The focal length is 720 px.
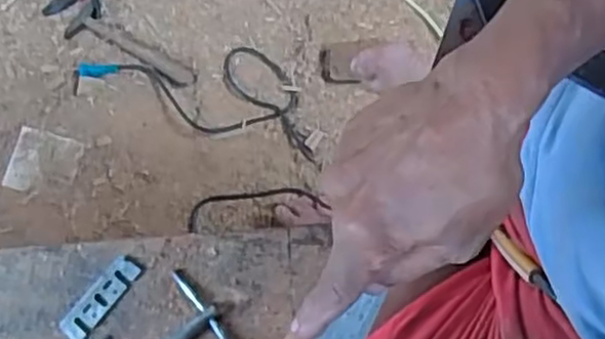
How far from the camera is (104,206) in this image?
1.364 meters

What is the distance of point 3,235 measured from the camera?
1372 millimetres

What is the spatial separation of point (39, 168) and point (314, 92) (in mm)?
535

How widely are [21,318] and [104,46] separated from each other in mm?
854

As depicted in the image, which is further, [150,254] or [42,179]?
[42,179]

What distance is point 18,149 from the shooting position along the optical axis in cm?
139.8

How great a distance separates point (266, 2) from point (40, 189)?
0.556 m

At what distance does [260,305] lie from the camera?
0.636 metres

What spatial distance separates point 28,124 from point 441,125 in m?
1.219

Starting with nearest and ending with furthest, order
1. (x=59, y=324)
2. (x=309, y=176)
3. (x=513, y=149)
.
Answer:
(x=513, y=149)
(x=59, y=324)
(x=309, y=176)

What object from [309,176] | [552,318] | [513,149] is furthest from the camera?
[309,176]

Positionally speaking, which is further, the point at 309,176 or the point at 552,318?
the point at 309,176

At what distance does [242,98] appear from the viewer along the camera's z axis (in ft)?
4.517

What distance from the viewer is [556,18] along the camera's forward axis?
0.340 metres

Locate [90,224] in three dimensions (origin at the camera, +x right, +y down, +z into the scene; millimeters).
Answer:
(-386, 101, 1361)

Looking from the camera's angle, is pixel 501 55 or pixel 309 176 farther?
pixel 309 176

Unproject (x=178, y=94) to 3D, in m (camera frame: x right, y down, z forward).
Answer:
(-0.232, -0.143, 1.387)

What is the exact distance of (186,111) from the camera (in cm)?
137.9

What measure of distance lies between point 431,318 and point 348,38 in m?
0.928

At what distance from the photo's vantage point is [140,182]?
1.367 meters

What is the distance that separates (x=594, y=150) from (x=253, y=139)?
3.042ft

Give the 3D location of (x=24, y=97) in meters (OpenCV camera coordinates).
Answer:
(-0.527, -0.138, 1.412)

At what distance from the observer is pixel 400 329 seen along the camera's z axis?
507 mm
